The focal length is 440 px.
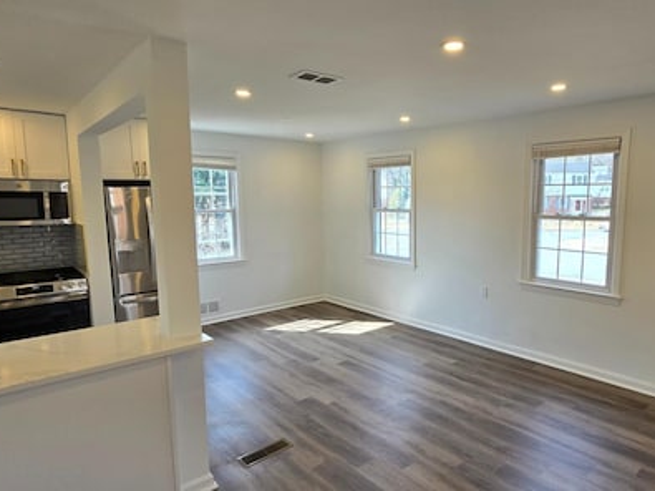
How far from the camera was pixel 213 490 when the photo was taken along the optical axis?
8.21ft

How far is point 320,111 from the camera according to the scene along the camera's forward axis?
13.4 feet

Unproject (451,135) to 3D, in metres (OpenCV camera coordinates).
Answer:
(1.35, -1.19, 4.55)

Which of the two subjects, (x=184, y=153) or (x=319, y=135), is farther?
(x=319, y=135)

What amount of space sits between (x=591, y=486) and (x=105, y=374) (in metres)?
2.55

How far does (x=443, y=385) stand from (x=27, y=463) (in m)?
2.70

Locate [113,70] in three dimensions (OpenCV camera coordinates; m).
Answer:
(-1.21, -1.02, 2.82)

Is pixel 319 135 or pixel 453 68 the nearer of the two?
pixel 453 68

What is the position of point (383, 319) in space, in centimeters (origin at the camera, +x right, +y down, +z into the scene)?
(76, 95, 563)

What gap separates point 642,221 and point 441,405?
2.14 metres

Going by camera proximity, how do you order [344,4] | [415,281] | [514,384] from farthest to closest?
1. [415,281]
2. [514,384]
3. [344,4]

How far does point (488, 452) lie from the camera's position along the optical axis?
261cm

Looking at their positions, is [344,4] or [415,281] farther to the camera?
[415,281]

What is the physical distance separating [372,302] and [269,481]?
3.53 metres

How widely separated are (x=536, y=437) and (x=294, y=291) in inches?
165

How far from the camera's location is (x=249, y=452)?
2.87 m

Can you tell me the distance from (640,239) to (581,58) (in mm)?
1700

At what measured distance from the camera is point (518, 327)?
4096 millimetres

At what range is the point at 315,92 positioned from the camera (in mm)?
3306

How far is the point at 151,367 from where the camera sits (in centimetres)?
232

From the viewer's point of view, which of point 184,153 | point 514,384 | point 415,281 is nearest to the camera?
point 184,153

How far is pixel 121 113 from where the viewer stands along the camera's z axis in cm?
301

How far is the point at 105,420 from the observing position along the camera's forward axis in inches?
88.3
